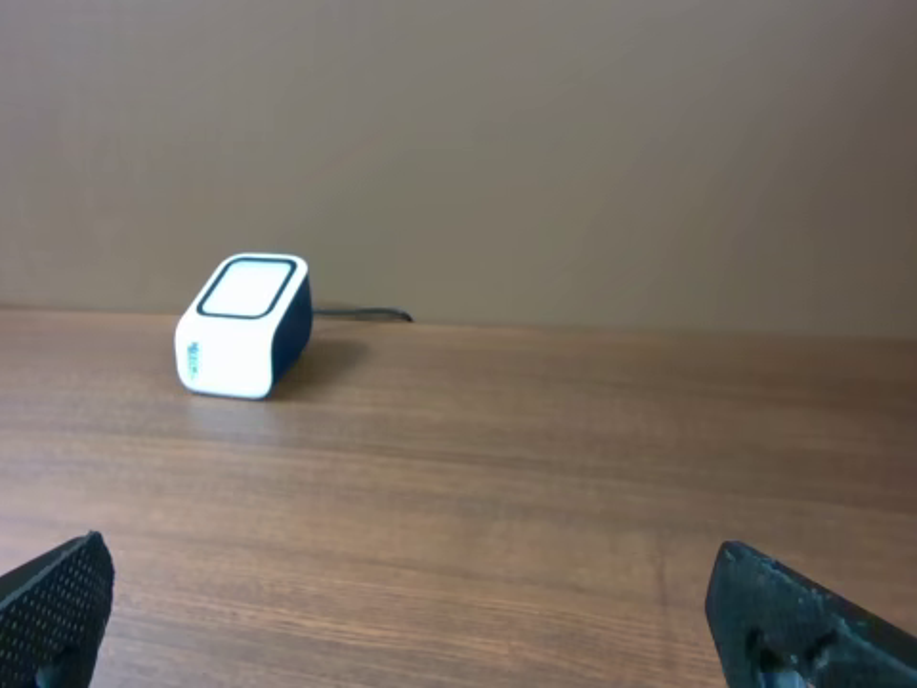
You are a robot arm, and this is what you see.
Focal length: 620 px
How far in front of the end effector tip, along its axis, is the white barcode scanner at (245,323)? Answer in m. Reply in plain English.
Ignoring sideways offset, the white barcode scanner at (245,323) is ahead of the fingertips along the gripper's axis by 0.389 m.
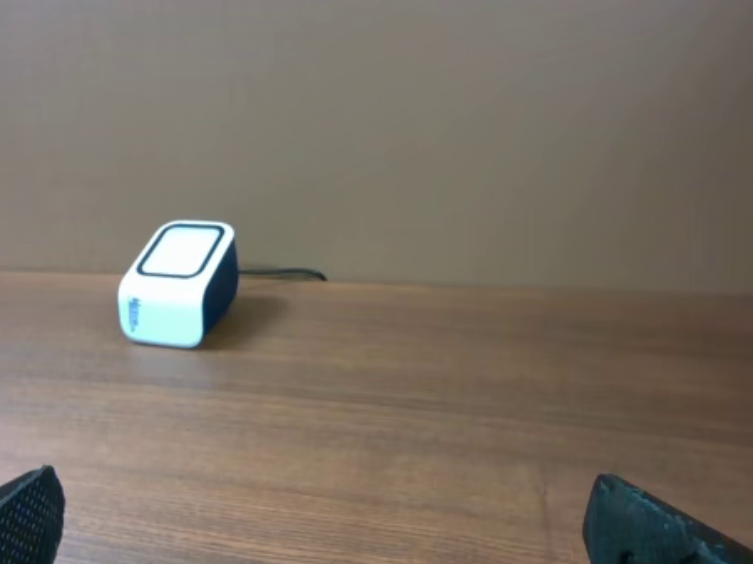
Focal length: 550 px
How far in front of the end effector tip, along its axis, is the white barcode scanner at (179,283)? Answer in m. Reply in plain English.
Ignoring sideways offset, the white barcode scanner at (179,283) is ahead of the fingertips along the gripper's axis by 0.388 m.
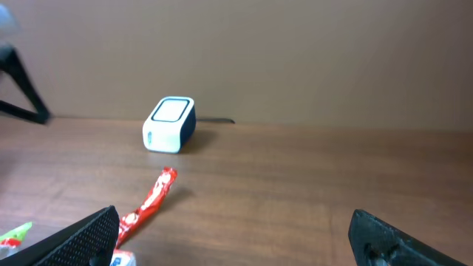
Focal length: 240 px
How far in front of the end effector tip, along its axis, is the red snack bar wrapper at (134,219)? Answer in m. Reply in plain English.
Ignoring sideways offset, the red snack bar wrapper at (134,219) is ahead of the fingertips along the gripper's axis by 0.176 m.
